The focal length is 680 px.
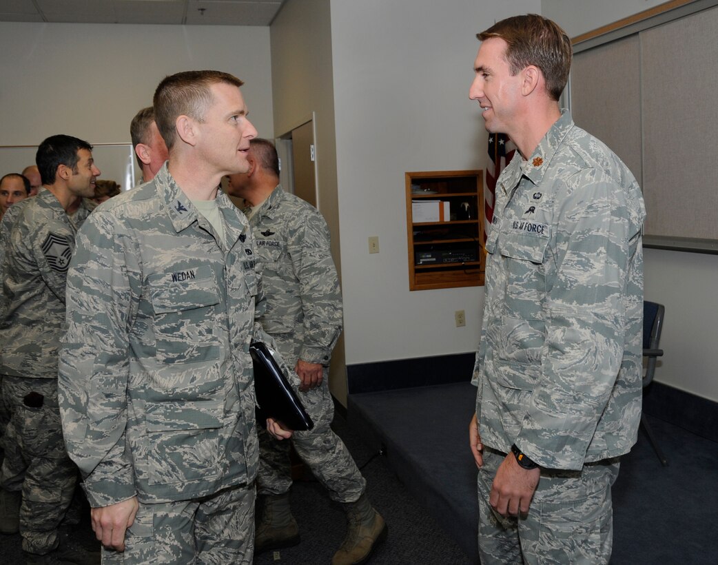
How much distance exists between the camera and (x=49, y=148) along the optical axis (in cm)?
301

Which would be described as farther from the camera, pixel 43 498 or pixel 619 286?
pixel 43 498

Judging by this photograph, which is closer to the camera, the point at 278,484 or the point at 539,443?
the point at 539,443

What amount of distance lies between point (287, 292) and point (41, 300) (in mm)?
1074

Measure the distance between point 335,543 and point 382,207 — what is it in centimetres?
246

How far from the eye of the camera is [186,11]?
6055 millimetres

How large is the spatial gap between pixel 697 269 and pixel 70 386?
126 inches

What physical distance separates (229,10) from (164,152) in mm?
4028

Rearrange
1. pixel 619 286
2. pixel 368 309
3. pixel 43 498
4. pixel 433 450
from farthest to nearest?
1. pixel 368 309
2. pixel 433 450
3. pixel 43 498
4. pixel 619 286

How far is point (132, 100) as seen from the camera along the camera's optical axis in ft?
21.2

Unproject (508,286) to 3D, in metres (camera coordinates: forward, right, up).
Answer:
(1.57, 0.35, -0.01)

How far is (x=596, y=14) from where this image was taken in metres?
4.20

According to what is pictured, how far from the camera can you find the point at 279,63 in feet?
20.8

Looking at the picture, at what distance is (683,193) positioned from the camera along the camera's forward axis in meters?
3.61

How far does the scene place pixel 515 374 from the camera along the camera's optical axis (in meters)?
1.57

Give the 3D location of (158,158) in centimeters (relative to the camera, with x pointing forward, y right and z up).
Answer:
(259, -77, 48)

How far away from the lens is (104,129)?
6.42m

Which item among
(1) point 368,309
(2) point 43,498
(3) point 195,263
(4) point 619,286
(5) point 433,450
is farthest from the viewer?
(1) point 368,309

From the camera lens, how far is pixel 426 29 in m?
4.77

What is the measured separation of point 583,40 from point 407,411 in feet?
8.55

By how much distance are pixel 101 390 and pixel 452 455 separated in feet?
7.53

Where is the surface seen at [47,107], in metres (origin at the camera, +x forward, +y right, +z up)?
(6.30, -2.90, 1.63)

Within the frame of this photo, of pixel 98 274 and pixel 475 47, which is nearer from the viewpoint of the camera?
pixel 98 274
